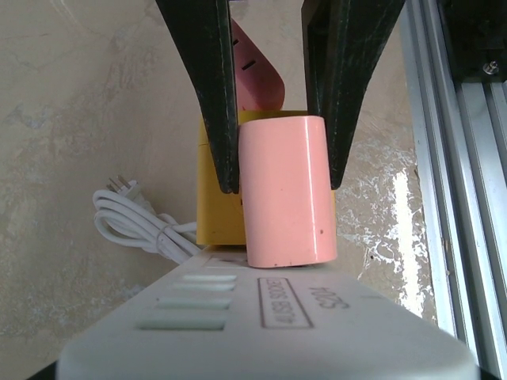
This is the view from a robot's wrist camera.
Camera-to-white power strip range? It's roughly 5.0 centimeters from the lens.
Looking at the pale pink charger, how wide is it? It's about 2.6 centimeters across.
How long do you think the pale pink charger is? It measures roughly 4.1 centimeters.
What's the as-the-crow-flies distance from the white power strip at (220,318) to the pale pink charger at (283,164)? Close to 4.8 centimeters.
